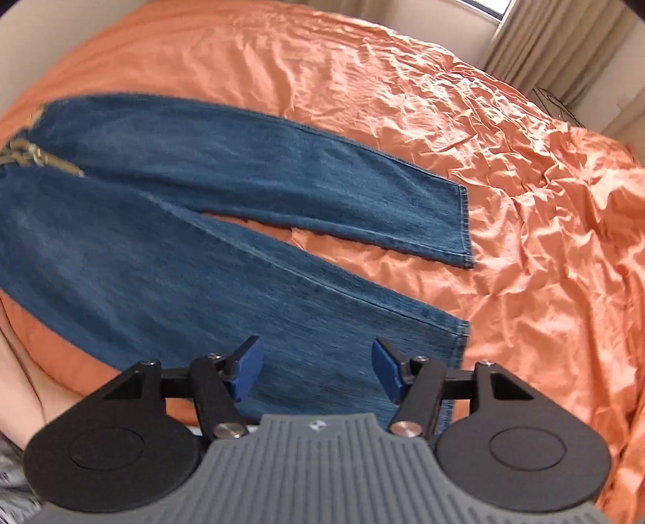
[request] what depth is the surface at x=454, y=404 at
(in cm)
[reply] I'd estimate 29.4 cm.
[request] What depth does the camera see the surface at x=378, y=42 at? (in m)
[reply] Depth: 0.667 m.
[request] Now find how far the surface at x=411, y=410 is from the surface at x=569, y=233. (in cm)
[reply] Around 65.1 cm, point to point.
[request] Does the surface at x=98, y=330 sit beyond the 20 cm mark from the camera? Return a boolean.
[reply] True
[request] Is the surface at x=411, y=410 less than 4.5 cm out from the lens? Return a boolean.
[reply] False
